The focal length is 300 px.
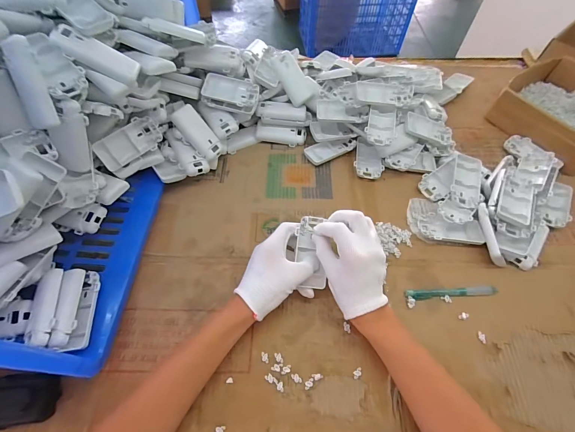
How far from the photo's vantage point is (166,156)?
495mm

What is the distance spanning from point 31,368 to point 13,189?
0.169 metres

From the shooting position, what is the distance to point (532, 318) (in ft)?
1.336

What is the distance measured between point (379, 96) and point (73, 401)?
2.063 ft

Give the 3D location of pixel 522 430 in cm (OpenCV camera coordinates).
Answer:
(27.3, 24.9, 34.6)

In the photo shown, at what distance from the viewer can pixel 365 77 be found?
0.546 metres

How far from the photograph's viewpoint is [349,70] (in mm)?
532

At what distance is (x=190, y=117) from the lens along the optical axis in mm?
486

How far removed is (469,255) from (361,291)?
0.737 feet

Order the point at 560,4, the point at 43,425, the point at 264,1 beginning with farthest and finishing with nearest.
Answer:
the point at 264,1
the point at 560,4
the point at 43,425

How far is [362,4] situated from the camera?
1.578m

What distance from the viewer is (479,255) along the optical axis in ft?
1.481

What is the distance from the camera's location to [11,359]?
0.246 m

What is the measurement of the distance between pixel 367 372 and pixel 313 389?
0.071m

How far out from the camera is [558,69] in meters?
0.600

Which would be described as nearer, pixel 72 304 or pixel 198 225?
pixel 72 304

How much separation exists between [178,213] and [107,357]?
21.6cm

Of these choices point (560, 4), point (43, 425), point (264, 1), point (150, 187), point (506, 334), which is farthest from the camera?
point (264, 1)

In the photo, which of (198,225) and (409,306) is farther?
(198,225)

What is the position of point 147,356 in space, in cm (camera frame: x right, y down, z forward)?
(-17.9, 17.9, 38.1)

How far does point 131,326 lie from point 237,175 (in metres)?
0.282

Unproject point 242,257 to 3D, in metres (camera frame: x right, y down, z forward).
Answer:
(-0.069, 0.063, 0.452)

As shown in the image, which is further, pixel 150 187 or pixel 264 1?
pixel 264 1
